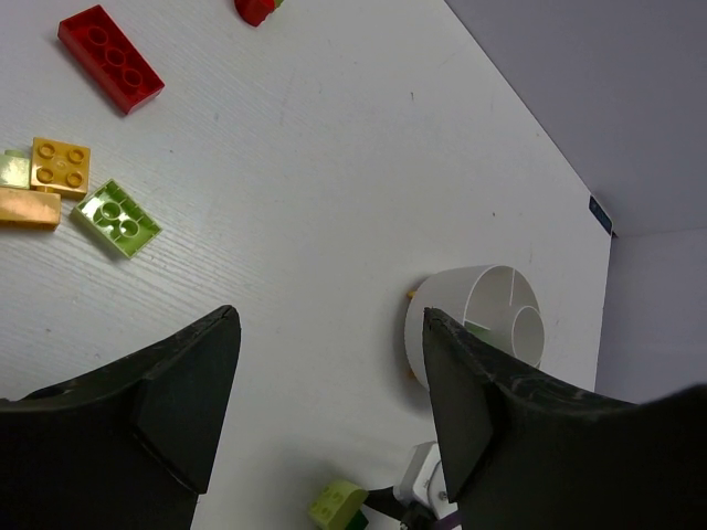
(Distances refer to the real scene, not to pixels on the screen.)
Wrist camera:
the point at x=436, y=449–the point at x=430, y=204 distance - 31.6 cm
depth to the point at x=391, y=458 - 45.8 cm
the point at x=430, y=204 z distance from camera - 52.9 cm
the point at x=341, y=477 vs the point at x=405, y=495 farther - The point at x=341, y=477
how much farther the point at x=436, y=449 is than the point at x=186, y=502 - 18.6 cm
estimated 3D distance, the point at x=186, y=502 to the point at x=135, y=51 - 31.5 cm
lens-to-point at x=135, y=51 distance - 30.7 cm
